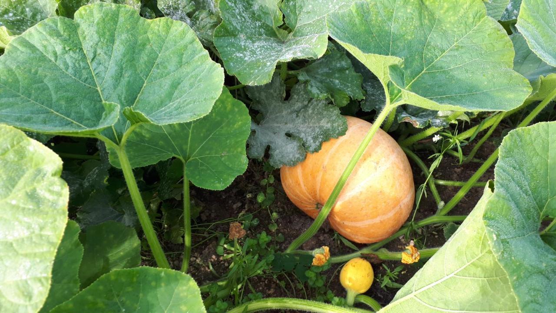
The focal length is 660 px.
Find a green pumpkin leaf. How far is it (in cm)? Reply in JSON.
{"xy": [460, 275], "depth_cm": 91.1}
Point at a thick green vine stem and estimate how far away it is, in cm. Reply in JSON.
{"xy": [339, 182], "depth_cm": 109.8}
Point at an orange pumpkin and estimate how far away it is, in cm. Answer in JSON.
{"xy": [362, 188], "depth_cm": 114.4}
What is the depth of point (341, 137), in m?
1.17
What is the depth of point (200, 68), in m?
0.96
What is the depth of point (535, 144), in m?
0.94
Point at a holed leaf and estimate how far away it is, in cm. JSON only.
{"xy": [197, 144], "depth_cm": 105.3}
